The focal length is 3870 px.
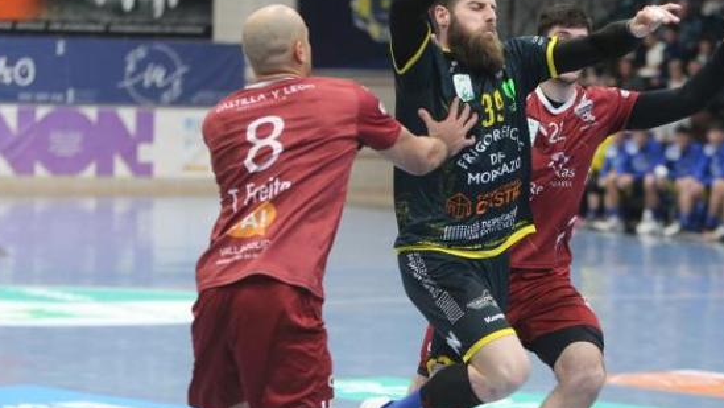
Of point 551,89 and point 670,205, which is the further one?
point 670,205

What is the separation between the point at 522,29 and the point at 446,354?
57.2m

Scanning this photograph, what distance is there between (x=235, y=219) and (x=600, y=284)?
25.1 meters

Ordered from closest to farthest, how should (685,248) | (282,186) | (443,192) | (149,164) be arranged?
1. (282,186)
2. (443,192)
3. (685,248)
4. (149,164)

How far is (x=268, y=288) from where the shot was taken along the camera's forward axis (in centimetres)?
1172

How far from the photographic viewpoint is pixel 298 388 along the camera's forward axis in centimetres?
1170

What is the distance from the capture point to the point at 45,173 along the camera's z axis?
6602 centimetres

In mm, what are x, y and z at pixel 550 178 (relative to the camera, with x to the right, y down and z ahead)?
(758, -101, 15546)

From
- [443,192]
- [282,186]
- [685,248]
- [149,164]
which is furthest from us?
[149,164]

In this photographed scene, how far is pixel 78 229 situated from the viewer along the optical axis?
48273mm

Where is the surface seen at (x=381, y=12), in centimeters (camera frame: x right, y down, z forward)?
(37, -355, 7196)

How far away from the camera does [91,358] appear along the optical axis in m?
25.1

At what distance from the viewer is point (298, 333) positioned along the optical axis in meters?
11.8

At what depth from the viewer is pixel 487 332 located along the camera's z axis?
13.7m

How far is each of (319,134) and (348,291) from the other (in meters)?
22.7

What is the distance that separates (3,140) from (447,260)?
51823 mm

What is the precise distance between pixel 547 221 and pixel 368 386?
7.58 metres

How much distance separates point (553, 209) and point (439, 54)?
1728mm

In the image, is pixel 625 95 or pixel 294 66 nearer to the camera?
pixel 294 66

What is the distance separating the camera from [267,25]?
12.0m

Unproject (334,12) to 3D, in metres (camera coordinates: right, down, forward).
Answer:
(-0.51, -3.53, 71.47)

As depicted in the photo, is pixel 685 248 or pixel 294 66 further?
pixel 685 248

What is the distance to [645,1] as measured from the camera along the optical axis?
220ft
